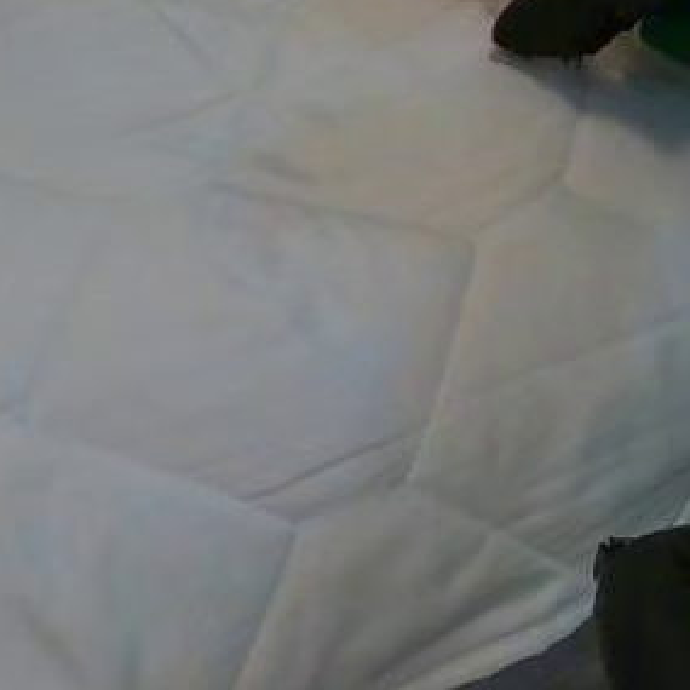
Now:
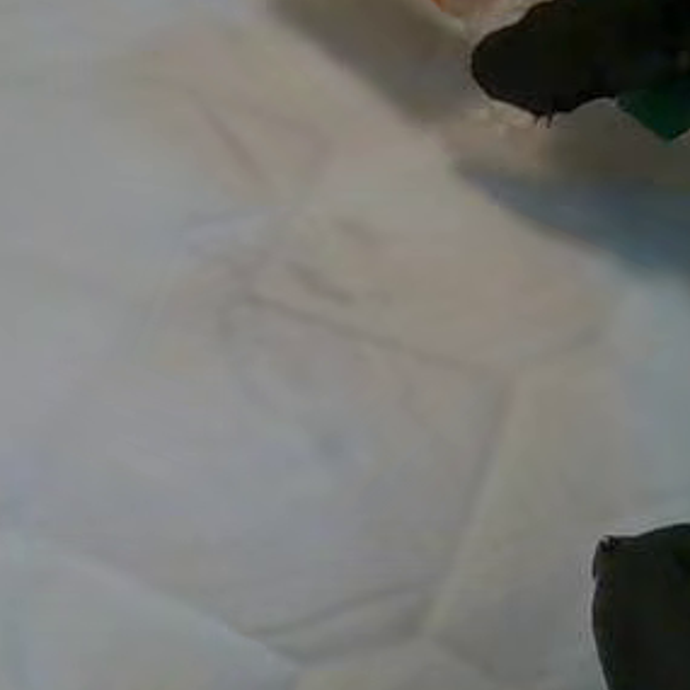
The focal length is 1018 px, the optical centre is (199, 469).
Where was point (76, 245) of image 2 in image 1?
[47, 156]
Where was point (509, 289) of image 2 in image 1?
[465, 151]
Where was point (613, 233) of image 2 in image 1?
[563, 86]
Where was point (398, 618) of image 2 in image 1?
[383, 471]
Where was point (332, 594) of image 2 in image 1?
[319, 454]
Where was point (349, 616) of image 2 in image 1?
[337, 473]
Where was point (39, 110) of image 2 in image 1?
out of view
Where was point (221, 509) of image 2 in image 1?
[207, 387]
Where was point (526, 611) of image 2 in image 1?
[504, 453]
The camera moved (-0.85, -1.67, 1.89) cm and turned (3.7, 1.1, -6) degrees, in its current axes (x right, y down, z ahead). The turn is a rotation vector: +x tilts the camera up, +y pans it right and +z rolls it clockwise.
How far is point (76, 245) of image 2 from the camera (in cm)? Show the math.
In image 1: (47, 156)
Lens distortion: small
Without the rotation = (47, 156) rotated by (-3.7, -1.1, 6) degrees = (60, 211)
Shift in y = 211 - 245 = -34 px
Pixels from centre = 211 - 469 = -258 px
Depth = (focal length * move down - pixels from centre * move ahead) / shift = (1018 * (-1.67) - (-258) * 1.89) / (-34) = (-1700.06 - (-487.62)) / (-34) = -1212.44 / (-34) = 35.7 cm
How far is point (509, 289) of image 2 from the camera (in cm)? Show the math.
In image 1: (465, 151)
Lens distortion: small
Without the rotation = (465, 151) rotated by (-3.7, -1.1, 6) degrees = (468, 251)
Shift in x = 468 - 509 = -41 px
Pixels from centre = 468 - 199 = 269 px
Depth = (focal length * move right - pixels from centre * move ahead) / shift = (1018 * (-0.85) - 269 * 1.89) / (-41) = (-865.3 - 508.41) / (-41) = -1373.71 / (-41) = 33.5 cm
